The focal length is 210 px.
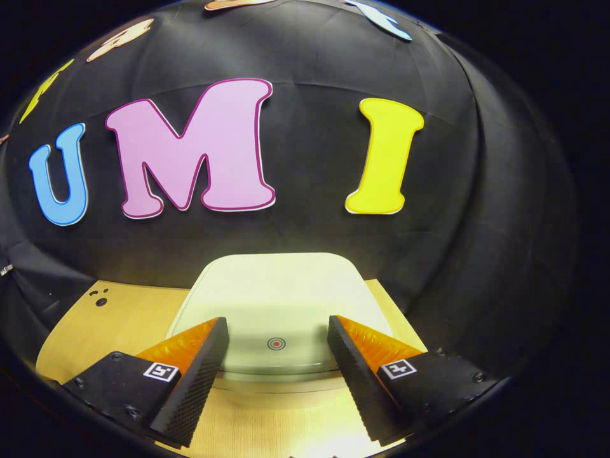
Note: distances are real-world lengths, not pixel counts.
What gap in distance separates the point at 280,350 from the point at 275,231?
0.335m

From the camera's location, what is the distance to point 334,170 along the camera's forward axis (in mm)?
391

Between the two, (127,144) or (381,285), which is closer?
(127,144)

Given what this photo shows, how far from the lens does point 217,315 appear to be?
6.28 inches

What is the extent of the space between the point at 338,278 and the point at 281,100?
338mm

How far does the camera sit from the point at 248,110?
0.968 ft

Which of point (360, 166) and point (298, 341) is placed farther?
point (360, 166)

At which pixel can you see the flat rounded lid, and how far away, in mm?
(275, 305), 181 mm

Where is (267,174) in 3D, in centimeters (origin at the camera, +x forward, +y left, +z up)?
(37.2, 6.8, 11.7)

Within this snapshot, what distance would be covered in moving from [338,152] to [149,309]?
702 mm

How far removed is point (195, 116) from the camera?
276 mm

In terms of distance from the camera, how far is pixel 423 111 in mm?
333

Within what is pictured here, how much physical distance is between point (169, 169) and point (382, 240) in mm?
533

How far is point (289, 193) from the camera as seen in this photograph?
0.403 metres

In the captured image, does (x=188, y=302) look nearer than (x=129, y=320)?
Yes

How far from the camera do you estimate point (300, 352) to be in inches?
5.19

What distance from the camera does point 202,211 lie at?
0.385m

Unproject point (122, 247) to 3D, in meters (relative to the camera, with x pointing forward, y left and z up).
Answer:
(0.395, 0.496, -0.055)
